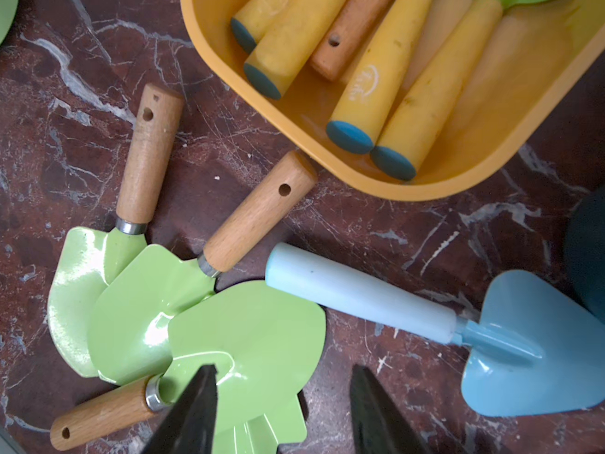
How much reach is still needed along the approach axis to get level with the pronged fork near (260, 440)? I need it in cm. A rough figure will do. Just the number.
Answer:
5
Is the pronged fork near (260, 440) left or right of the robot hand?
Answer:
left
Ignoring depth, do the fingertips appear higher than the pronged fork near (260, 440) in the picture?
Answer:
yes
